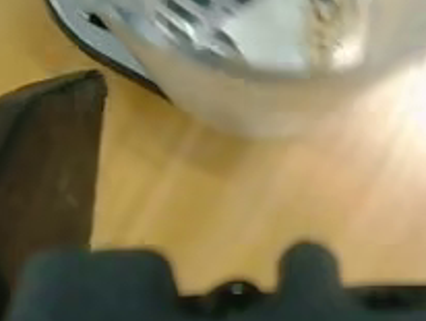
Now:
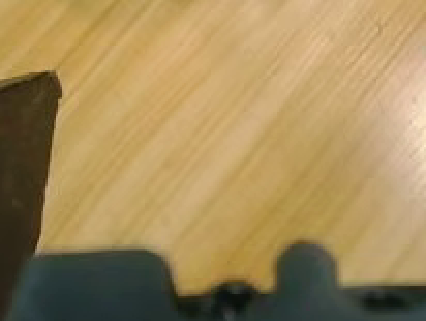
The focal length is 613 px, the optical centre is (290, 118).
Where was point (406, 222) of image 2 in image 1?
out of view
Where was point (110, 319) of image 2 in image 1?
on the gripper
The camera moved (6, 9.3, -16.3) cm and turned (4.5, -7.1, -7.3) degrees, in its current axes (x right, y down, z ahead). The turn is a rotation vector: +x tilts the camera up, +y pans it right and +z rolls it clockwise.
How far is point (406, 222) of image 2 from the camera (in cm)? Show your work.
Match in image 1: out of view, so can't triangulate
Depth by eye: about 31.6 cm
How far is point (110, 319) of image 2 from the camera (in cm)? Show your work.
Match in image 1: it moves with the camera, so can't triangulate
Depth by eye: about 5.3 cm
